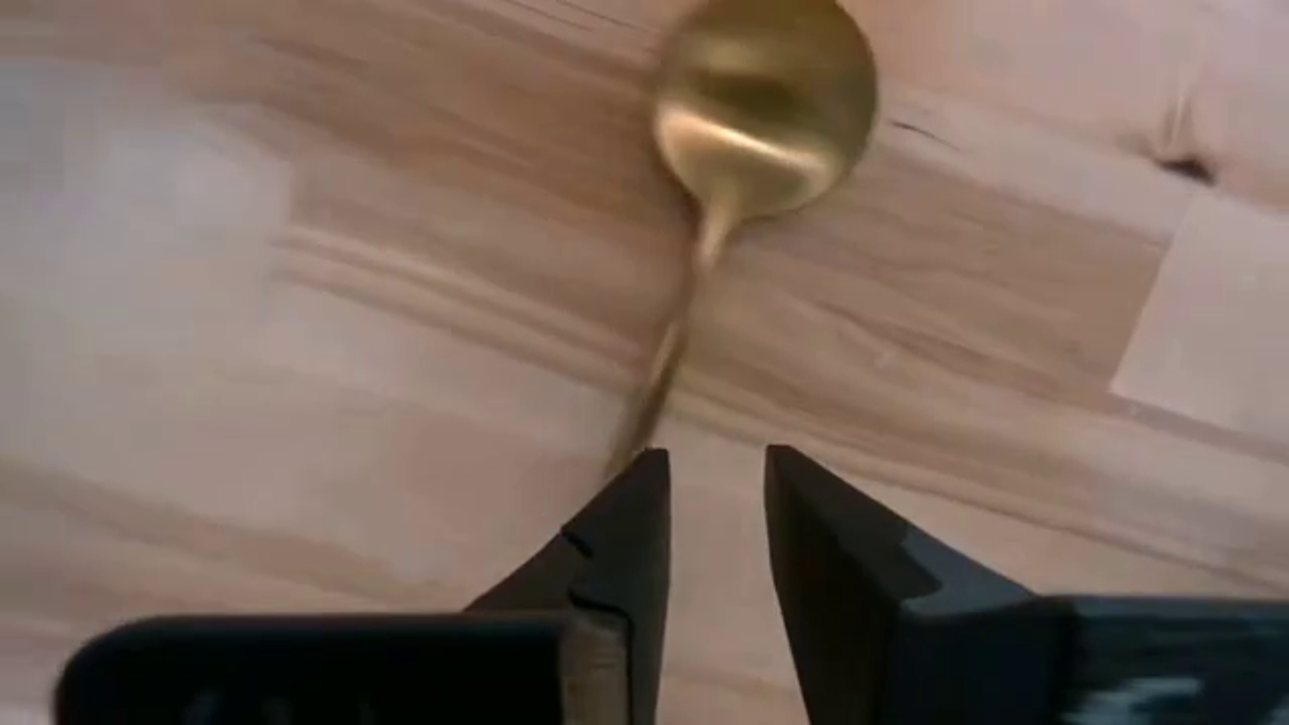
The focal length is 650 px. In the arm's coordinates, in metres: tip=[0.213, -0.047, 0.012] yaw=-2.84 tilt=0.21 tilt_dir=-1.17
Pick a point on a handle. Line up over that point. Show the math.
Handle: pixel (655, 403)
Going straight down, the gripper lands at: (710, 432)
Offset right in the image ≈ -0.012 m
Offset up in the image ≈ 0.006 m
Image right, in the arm's axes = (cos(yaw), sin(yaw)) = (cos(-2.84), sin(-2.84)) = (-0.955, -0.297)
Image up, in the arm's axes = (-sin(yaw), cos(yaw)) = (0.297, -0.955)
Move = offset right * image right + offset up * image up = -0.012 * (-0.955, -0.297) + 0.006 * (0.297, -0.955) = (0.013, -0.002) m
New position = tip + move = (0.213, -0.047) + (0.013, -0.002) = (0.226, -0.049) m
Length of the move = sqrt(0.013^2 + (-0.002)^2) = 0.013 m
Lined up already (within 0.02 m)? 0.013 < 0.02, so yes
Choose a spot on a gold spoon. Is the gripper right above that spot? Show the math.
Gold spoon: pixel (756, 101)
Going straight down, the gripper lands at: (710, 432)
Offset right in the image ≈ 0.006 m
Offset up in the image ≈ 0.063 m
Image right, in the arm's axes = (cos(yaw), sin(yaw)) = (cos(-2.84), sin(-2.84)) = (-0.955, -0.297)
Image up, in the arm's axes = (-sin(yaw), cos(yaw)) = (0.297, -0.955)
Move = offset right * image right + offset up * image up = 0.006 * (-0.955, -0.297) + 0.063 * (0.297, -0.955) = (0.013, -0.062) m
New position = tip + move = (0.213, -0.047) + (0.013, -0.062) = (0.226, -0.109) m
Length of the move = sqrt(0.013^2 + (-0.062)^2) = 0.063 m
Lined up (within 0.02 m)? 0.063 >= 0.02, so no
